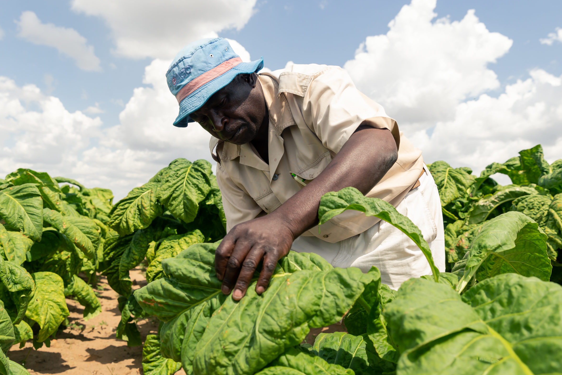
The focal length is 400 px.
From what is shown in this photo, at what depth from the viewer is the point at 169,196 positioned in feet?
14.3

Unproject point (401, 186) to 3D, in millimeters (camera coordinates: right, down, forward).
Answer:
(579, -7, 1932)

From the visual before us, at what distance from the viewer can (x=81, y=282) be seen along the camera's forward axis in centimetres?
445

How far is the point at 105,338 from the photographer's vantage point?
515 cm

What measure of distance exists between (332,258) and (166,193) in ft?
9.01

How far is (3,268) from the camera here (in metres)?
2.70

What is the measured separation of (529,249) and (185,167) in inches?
150

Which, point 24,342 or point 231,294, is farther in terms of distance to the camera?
point 24,342

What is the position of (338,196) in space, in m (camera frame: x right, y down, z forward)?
(0.16, 0.03, 1.15)

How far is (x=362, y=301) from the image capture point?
117 cm

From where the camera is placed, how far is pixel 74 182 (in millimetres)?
6662

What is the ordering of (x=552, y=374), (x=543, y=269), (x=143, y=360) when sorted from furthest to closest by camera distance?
(x=143, y=360), (x=543, y=269), (x=552, y=374)

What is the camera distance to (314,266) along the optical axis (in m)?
1.19

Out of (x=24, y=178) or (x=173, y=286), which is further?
(x=24, y=178)

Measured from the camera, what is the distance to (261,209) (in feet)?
7.75

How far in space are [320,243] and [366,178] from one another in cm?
76

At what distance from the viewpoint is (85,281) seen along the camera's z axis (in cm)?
761

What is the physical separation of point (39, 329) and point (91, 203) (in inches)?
133

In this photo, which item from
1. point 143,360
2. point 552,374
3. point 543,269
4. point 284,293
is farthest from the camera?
point 143,360

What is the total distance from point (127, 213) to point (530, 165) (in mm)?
5438

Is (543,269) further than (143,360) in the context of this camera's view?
No

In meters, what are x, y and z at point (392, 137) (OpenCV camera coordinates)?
(0.46, -0.20, 1.64)

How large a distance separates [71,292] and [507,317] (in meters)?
4.46
